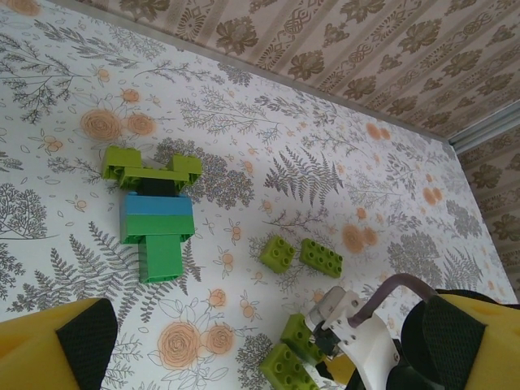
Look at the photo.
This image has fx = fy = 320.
If the small blue brick near (138, 205) were pushed directly away from the toy block structure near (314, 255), would it move to the right or left in the image? Answer: Left
Suppose the picture is mirrored top-to-bottom. Is the small lime brick near (277, 255) then to the left or right of the small blue brick near (138, 205)? Answer: Right
